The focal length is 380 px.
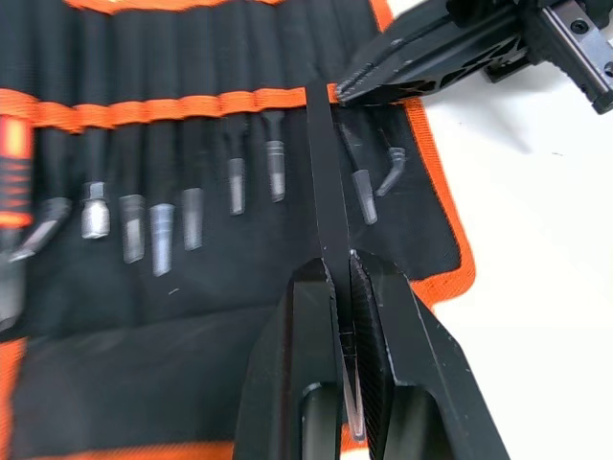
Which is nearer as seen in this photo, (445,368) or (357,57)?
(445,368)

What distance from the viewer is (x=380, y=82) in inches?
6.17

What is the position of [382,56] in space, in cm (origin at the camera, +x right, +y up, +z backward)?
(3.1, 7.1, -15.6)

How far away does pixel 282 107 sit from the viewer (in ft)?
0.551

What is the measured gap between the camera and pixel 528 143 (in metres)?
0.178

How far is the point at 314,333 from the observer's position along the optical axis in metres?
0.065

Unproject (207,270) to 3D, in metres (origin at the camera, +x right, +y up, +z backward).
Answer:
(-0.037, -0.016, -0.140)

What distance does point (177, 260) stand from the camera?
0.459 feet

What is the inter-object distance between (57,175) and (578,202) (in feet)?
0.718

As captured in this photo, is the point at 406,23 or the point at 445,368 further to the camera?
the point at 406,23

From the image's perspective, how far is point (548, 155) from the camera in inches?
6.97

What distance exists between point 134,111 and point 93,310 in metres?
0.081

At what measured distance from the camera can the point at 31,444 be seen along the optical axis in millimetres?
114

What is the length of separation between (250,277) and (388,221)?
6.0 centimetres

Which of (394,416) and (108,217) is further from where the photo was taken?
(108,217)

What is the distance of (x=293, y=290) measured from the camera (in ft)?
0.244

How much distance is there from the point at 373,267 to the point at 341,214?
0.085 ft

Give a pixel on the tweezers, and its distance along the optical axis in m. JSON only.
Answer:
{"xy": [326, 177], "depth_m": 0.118}
